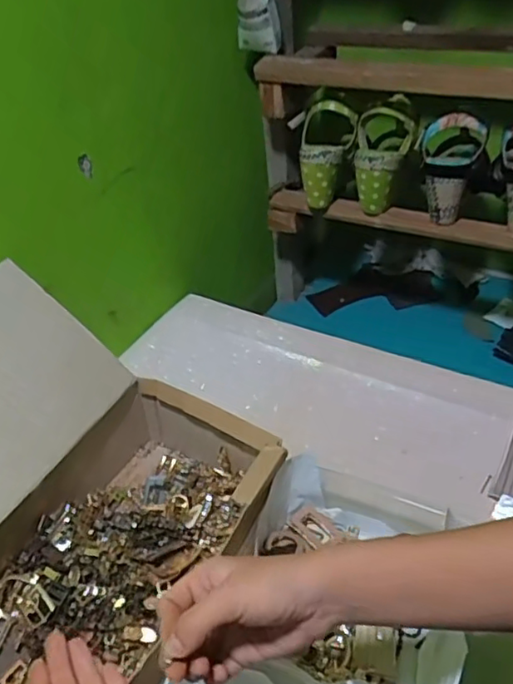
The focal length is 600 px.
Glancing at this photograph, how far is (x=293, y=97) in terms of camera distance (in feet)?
2.912

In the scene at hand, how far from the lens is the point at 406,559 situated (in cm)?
36.2

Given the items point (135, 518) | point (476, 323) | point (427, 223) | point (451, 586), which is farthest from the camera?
point (476, 323)

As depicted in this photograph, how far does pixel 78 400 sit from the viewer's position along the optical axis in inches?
24.92

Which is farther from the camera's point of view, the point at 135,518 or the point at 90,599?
the point at 135,518

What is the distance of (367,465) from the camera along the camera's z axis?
70.0 centimetres

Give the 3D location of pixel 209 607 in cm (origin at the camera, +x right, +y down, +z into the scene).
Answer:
(-2.7, 15.4, 33.9)

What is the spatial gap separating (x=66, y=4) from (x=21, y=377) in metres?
0.416

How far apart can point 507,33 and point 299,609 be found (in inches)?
32.46

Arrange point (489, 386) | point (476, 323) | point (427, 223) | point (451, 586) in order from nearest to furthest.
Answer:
point (451, 586) → point (489, 386) → point (427, 223) → point (476, 323)

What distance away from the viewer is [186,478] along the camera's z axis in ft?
2.215

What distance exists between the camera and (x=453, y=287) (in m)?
1.182

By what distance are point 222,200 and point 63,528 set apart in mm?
657

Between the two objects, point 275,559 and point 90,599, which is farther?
point 90,599

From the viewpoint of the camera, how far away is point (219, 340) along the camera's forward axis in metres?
0.862

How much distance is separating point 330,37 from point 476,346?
542 mm

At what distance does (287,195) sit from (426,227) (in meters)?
0.226

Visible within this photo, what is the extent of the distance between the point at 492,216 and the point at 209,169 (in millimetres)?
457

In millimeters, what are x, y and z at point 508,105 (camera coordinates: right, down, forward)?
(303, -284, 756)

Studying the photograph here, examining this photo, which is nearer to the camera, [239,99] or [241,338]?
[241,338]

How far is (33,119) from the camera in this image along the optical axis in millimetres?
681

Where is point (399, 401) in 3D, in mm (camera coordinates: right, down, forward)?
(179, 74, 757)

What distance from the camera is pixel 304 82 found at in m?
0.840
